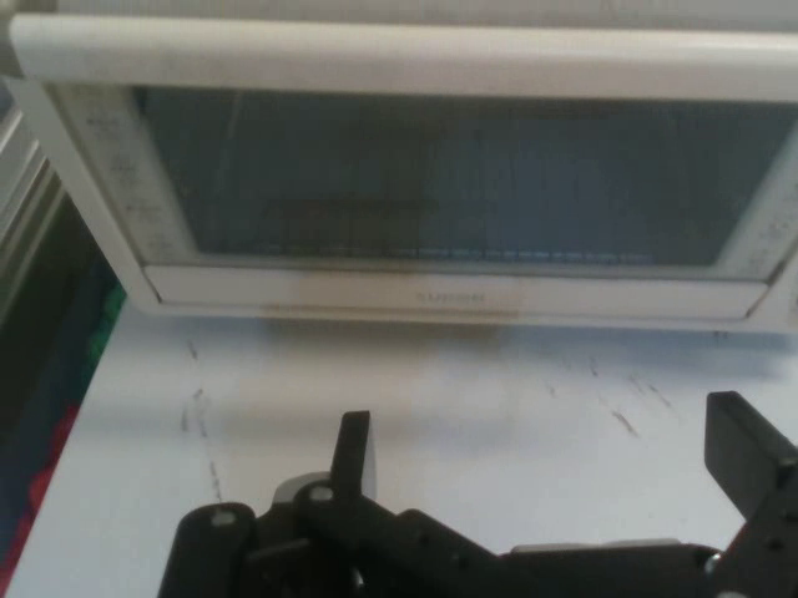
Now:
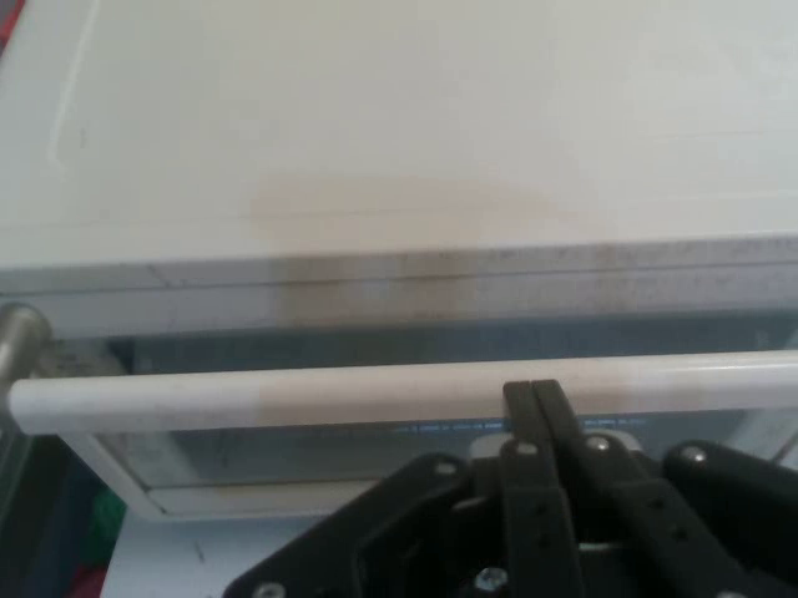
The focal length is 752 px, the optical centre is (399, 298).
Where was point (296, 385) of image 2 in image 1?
[300, 33]
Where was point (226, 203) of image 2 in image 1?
out of view
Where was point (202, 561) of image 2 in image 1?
[195, 361]
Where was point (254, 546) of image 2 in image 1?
[249, 349]
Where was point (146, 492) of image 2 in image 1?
[143, 269]
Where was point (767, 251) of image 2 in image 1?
out of view
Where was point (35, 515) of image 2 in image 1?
[31, 340]
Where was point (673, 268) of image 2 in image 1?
out of view
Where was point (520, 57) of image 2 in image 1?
out of view
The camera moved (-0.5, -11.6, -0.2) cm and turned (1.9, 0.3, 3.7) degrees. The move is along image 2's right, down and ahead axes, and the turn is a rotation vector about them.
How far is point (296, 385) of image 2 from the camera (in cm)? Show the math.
Match in image 1: (300, 33)
Lens distortion: small
With the camera's turn undone = (300, 33) rotated by (-1.9, -0.3, -3.7) degrees = (281, 67)
Disparity in y = 67 - 385 = -318 px
Pixels from centre = 67 - 298 = -231 px
Depth = (focal length * move down - pixels from centre * move ahead) / disparity = (752 * (-11.6) - (-231) * (-0.2)) / (-318) = (-8723.2 - 46.2) / (-318) = -8769.4 / (-318) = 27.6 cm
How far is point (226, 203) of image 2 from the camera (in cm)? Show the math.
Match in image 1: out of view, so can't triangulate
Depth: about 30.5 cm
